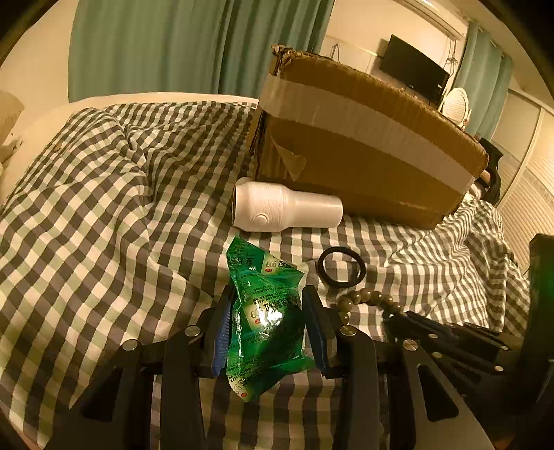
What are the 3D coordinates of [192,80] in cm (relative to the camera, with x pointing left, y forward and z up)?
(61.7, 129.4, 125.9)

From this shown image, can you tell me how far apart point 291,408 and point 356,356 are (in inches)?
3.01

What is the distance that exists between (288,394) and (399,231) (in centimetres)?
21.6

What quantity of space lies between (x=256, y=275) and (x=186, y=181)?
137 mm

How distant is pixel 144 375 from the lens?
55mm

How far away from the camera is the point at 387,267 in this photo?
17.1 cm

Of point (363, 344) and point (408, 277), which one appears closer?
point (363, 344)

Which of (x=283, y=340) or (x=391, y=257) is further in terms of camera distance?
(x=391, y=257)

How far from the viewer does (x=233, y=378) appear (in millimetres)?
89

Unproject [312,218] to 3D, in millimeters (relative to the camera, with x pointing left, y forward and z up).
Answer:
(-38, 183, 16)

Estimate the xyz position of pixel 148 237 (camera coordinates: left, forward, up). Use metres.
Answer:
(0.089, 0.139, -0.001)

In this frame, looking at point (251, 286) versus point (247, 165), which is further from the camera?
point (247, 165)

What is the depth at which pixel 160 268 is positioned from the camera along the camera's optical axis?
0.12 meters

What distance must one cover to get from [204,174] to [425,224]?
28.8 centimetres

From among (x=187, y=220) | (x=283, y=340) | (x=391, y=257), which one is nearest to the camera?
(x=283, y=340)

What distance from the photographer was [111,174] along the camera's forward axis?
0.479 feet

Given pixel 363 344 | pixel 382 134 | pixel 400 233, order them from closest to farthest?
pixel 363 344, pixel 382 134, pixel 400 233

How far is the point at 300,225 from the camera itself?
188 millimetres

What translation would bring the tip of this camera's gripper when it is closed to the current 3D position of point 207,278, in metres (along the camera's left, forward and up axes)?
(0.043, 0.012, 0.006)

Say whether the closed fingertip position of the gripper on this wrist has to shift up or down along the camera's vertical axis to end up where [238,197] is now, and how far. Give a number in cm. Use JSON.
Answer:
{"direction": "up", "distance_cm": 6.6}

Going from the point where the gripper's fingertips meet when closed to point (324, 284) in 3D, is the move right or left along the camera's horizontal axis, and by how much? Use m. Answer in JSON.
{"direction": "right", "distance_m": 0.043}

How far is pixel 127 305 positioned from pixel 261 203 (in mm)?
123

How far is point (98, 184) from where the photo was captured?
128 mm

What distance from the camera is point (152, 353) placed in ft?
0.21

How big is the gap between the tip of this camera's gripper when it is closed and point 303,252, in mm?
63

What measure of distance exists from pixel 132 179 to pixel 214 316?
0.479ft

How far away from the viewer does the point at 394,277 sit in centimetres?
17.0
